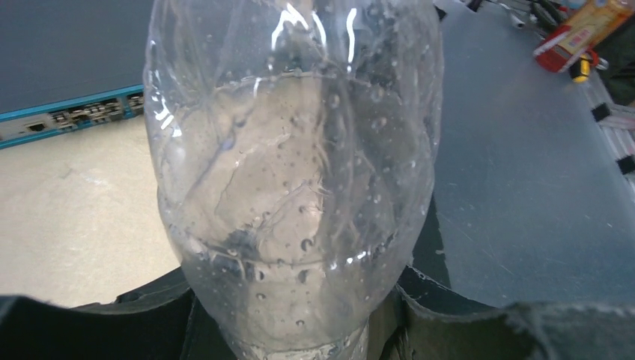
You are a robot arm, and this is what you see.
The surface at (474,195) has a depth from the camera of 441 millimetres.
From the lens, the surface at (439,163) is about 448 millimetres away.
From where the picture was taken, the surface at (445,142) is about 470 millimetres away.
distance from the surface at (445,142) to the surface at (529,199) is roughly 149 millimetres
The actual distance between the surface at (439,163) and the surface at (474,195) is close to 63 millimetres.
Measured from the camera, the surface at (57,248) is 279 millimetres away.
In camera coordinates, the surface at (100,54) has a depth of 326 millimetres.
